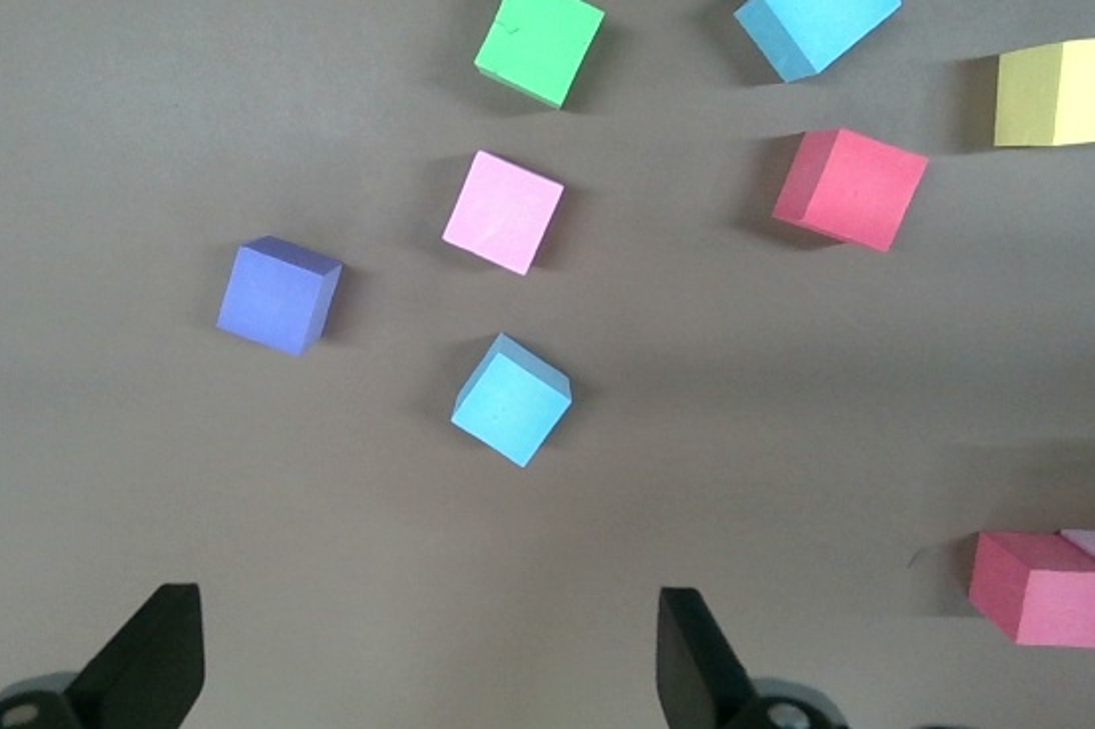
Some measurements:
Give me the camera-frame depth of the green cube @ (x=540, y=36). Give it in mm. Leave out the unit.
470

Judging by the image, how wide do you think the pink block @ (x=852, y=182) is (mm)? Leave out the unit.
76

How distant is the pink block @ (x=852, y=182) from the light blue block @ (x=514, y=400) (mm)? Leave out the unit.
255

